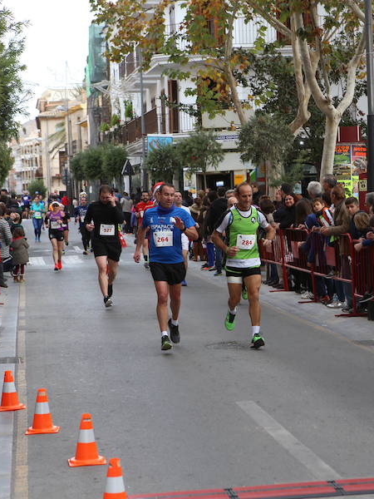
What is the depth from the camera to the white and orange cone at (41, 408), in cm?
746.5
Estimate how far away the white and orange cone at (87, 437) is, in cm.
646.9
